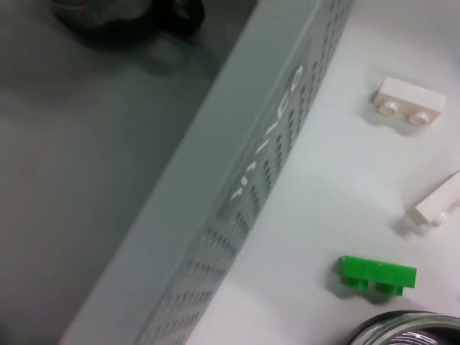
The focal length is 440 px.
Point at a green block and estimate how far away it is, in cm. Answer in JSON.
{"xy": [390, 277], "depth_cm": 20.1}
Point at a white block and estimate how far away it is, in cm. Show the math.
Position in the image: (405, 100)
Edge pixels: (378, 93), (440, 113)
Size in pixels = sqrt((440 - 378)^2 + (113 - 93)^2) = 65 px
Real size: about 3.1 cm
Depth = focal length * real size / size in pixels = 440 * 3.1 / 65 = 21.0 cm
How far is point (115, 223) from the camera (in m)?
0.234
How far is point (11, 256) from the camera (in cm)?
23.6
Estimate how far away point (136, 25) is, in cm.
23.7
